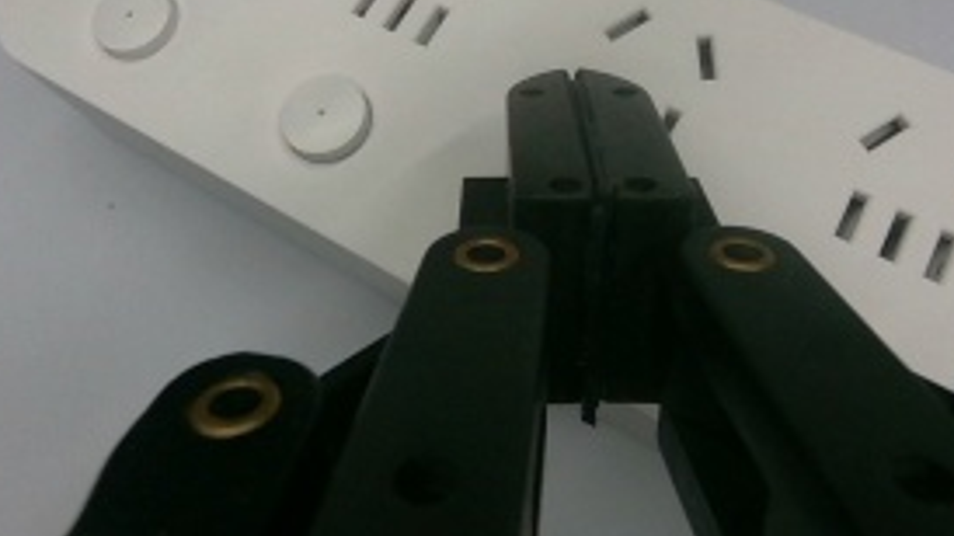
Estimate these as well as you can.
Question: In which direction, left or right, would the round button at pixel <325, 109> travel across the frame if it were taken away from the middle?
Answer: left

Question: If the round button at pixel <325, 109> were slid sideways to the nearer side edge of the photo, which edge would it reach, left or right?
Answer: left

